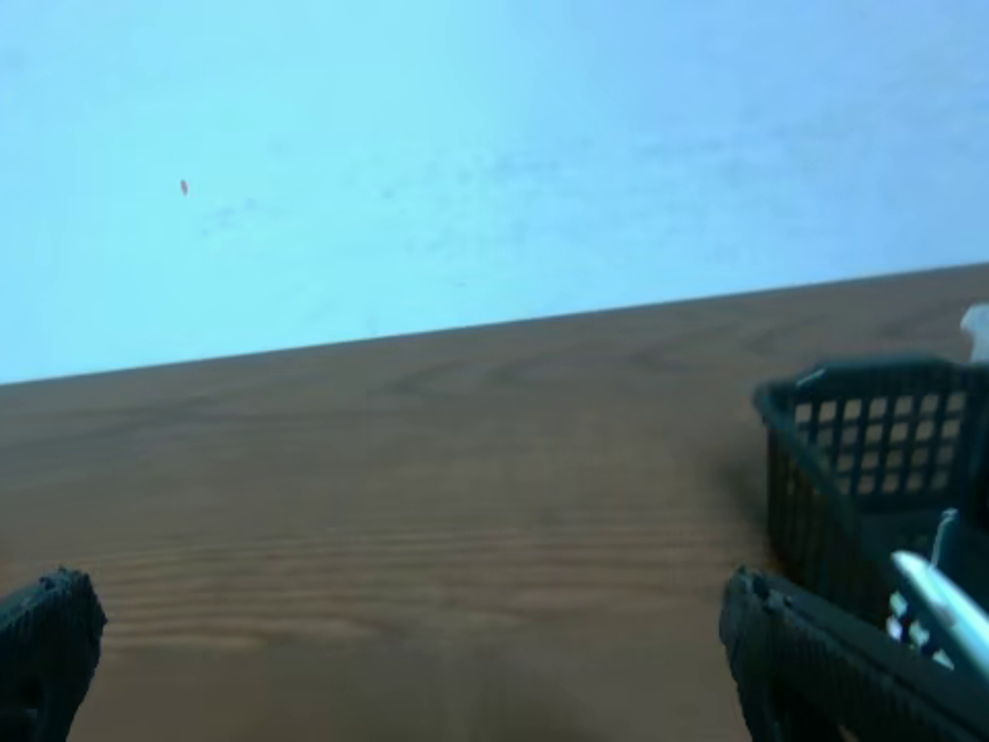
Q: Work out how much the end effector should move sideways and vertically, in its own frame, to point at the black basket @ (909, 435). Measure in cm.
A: Right by 25 centimetres / down by 10 centimetres
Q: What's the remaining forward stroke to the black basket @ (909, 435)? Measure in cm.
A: Around 22 centimetres
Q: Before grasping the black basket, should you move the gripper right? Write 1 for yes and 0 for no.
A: 1
